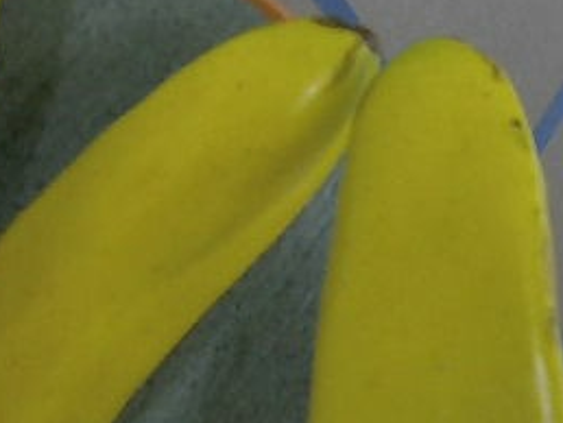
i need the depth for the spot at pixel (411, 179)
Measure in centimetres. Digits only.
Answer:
13.9
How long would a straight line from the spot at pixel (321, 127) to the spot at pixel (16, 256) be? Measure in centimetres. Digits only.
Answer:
6.2
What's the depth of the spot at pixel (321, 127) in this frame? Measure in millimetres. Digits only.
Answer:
198
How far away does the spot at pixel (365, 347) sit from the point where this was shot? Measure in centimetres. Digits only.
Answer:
12.8
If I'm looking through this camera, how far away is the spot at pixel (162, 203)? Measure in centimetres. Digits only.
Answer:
18.8
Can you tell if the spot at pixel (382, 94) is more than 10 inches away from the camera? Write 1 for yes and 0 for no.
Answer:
0
